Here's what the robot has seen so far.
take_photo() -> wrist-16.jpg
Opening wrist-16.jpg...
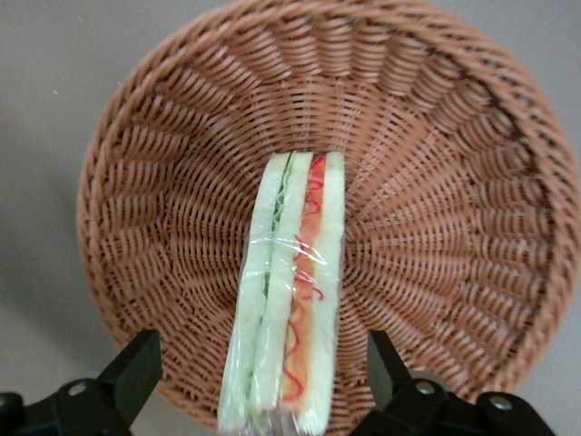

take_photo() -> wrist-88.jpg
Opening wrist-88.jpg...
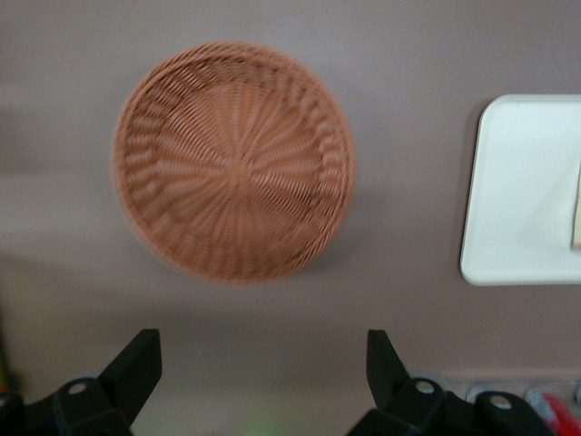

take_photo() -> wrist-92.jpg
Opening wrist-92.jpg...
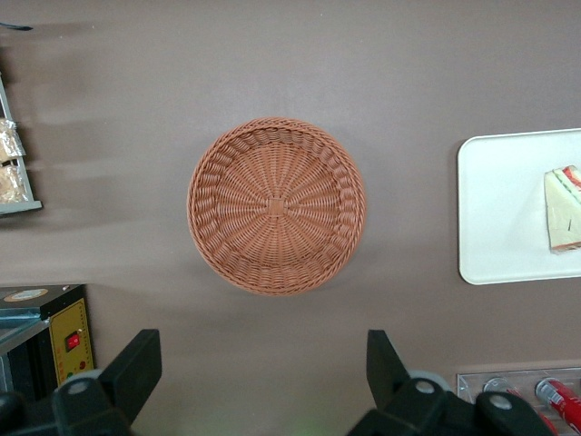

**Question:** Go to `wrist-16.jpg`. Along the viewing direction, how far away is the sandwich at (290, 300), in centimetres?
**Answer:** 16.9 cm

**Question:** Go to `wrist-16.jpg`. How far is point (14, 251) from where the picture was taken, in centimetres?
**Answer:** 27.9 cm

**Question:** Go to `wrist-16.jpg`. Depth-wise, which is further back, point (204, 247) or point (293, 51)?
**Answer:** point (204, 247)

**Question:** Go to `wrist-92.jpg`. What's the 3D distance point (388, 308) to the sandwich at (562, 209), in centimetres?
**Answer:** 34.4 cm

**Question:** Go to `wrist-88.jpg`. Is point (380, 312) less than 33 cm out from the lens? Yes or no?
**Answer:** no

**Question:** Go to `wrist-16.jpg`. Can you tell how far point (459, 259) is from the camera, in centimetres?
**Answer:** 24.1 cm

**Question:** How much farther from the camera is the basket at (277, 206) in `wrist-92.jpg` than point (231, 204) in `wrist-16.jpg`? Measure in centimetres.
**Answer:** 37.5 cm

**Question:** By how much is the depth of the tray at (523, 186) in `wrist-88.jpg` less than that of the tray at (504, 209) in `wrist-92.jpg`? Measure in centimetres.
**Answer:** 13.1 cm

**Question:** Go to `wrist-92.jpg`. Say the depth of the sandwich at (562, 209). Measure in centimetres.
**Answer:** 60.5 cm

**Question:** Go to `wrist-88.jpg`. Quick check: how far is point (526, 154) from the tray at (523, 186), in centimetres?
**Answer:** 4.4 cm

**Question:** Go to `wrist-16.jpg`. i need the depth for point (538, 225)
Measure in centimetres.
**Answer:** 19.7 cm

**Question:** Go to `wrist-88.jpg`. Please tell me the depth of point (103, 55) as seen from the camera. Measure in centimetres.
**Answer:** 43.3 cm

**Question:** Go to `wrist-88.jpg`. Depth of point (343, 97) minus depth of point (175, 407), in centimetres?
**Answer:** -12.7 cm

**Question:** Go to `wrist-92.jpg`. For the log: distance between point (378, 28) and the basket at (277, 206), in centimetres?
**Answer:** 34.2 cm

